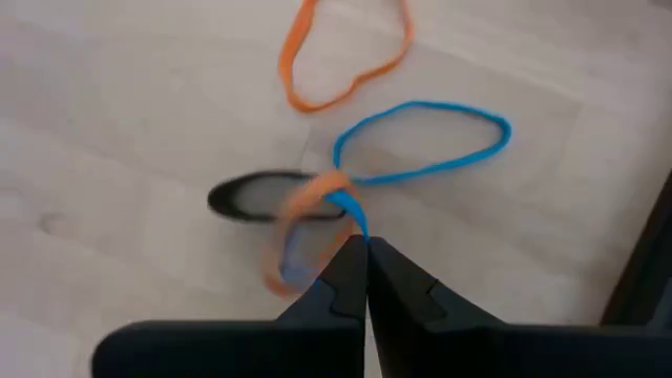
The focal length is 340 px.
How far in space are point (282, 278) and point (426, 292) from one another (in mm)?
105

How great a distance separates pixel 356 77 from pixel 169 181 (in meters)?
0.100

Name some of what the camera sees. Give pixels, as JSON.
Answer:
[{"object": "blue rubber band", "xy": [420, 142]}, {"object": "twisted blue band", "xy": [352, 214]}]

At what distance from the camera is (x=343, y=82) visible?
0.151 metres

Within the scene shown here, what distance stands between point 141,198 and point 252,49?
88 millimetres

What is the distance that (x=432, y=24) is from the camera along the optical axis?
0.481ft

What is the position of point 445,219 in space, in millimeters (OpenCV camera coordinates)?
(49, 13, 154)

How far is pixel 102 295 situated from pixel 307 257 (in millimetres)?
106

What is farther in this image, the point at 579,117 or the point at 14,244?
the point at 14,244

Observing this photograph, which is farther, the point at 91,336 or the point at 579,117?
the point at 91,336

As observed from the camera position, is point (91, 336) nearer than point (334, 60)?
No

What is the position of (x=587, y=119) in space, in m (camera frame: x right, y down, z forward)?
(0.109, -0.032, 0.146)

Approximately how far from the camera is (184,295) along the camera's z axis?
0.166 metres

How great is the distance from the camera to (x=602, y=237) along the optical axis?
0.495 feet

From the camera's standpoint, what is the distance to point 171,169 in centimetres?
16.0

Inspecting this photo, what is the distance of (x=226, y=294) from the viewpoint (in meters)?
0.165

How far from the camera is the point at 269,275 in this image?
0.532ft

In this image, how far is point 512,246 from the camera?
0.154 m
